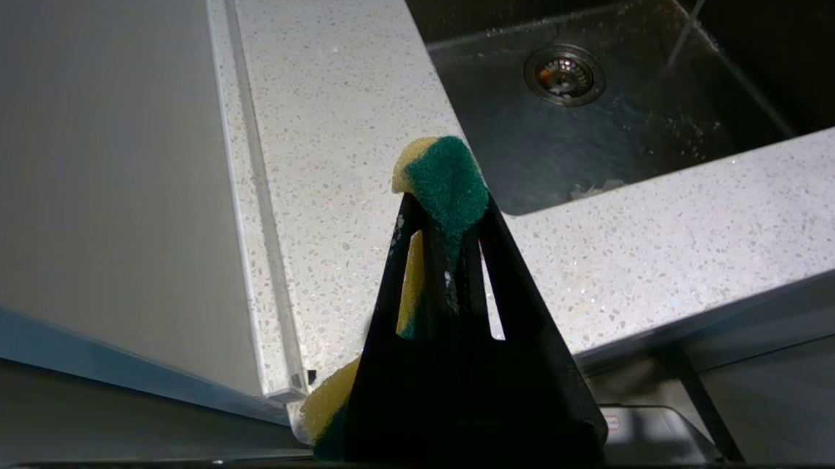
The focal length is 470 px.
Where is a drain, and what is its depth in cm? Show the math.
Pixel: (564, 73)
Opposite edges: (524, 75), (604, 75)
Apparent size = 604 - 524 = 80 px
Actual size ≈ 12.0 cm
Distance from the camera = focal length × actual size / apparent size = 470 × 12.0 / 80 = 70.5 cm
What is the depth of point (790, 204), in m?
0.348
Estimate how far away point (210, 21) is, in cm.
36.6
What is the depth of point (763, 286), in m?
0.320
